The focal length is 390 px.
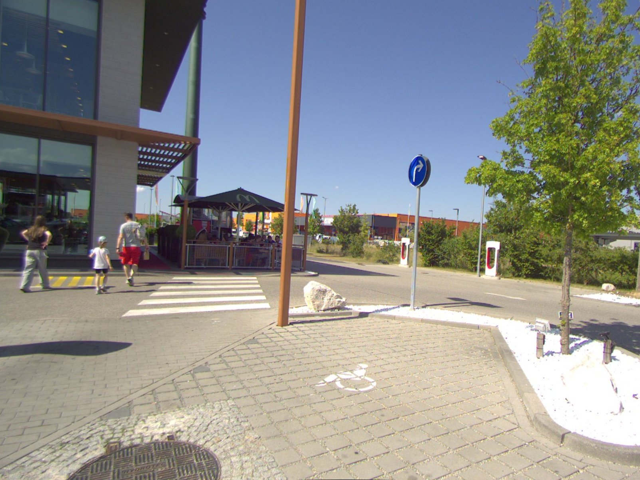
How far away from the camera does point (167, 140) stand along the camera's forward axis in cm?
1263

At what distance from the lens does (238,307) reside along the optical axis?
24.1 ft

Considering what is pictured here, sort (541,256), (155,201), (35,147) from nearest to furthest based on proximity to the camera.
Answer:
(35,147)
(541,256)
(155,201)

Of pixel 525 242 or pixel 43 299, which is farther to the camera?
pixel 525 242

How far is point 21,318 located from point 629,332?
9642 mm

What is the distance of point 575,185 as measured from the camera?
14.5 ft

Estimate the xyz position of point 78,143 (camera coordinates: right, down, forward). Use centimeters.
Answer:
(-735, -282, 1264)

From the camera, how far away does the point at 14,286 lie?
358 inches

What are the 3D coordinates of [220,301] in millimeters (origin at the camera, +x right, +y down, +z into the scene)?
(-1969, 1183, 8030)

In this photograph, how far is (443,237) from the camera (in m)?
26.0

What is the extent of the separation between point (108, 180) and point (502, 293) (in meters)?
12.6

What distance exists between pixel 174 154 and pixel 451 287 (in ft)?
36.9

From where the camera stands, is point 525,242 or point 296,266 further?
point 525,242

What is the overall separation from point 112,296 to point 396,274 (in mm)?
11073

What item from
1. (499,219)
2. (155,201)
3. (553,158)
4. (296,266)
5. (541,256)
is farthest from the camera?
(155,201)

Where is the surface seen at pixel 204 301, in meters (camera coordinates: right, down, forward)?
(-2.27, 1.18, 7.95)

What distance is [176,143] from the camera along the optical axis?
507 inches

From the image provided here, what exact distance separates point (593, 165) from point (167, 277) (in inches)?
416

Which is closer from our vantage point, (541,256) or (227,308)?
(227,308)

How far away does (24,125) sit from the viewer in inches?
461

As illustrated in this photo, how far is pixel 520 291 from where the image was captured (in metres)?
12.9

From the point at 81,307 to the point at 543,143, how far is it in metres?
7.66

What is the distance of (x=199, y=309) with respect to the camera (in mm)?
7306
